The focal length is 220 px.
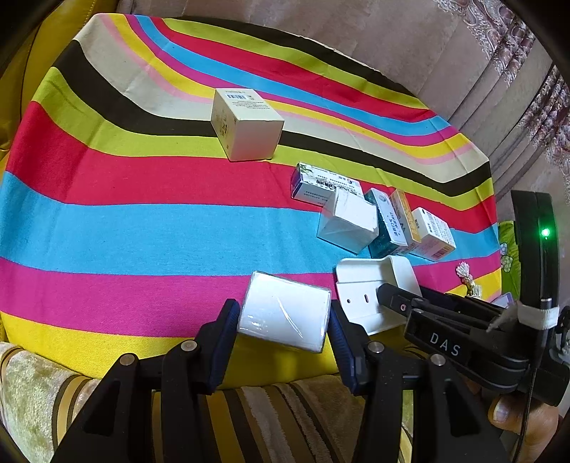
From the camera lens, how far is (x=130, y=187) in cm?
15.6

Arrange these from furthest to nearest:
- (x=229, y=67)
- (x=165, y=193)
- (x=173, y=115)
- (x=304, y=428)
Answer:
(x=229, y=67), (x=173, y=115), (x=165, y=193), (x=304, y=428)

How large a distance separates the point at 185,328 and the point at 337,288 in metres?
0.12

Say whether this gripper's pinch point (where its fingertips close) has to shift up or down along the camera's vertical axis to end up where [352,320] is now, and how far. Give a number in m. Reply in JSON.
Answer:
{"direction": "down", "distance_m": 0.023}

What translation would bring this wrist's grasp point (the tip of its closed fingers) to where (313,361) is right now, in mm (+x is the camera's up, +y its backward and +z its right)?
(-43, -2, 22)

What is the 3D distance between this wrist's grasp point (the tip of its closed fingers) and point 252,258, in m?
0.04

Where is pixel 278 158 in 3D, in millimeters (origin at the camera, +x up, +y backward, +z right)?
(99, -237, -4)

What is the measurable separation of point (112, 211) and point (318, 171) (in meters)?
0.19

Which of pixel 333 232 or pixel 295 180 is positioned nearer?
pixel 333 232

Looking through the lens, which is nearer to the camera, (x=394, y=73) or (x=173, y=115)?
(x=173, y=115)

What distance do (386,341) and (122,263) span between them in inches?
8.40

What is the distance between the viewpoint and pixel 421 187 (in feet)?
1.16

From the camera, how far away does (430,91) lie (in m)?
0.45

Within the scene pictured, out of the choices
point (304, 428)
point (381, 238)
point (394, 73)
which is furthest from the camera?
point (394, 73)

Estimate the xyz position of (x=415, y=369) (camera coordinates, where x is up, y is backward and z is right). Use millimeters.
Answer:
(-47, -62, 51)

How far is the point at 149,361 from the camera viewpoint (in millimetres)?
66

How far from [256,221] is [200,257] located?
0.186 ft

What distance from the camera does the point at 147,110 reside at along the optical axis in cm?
20.3

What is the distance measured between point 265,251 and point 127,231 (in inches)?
4.37

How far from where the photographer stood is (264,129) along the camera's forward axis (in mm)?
191

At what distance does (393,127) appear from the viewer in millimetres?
496

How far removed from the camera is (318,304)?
4.11 inches

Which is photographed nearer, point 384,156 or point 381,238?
point 381,238

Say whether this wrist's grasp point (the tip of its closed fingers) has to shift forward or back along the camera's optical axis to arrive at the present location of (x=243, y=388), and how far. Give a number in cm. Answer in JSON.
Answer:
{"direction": "back", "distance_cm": 2.5}

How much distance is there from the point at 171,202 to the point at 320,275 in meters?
0.14

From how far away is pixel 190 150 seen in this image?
7.95 inches

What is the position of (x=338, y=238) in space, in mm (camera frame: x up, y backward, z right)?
(6, -185, 50)
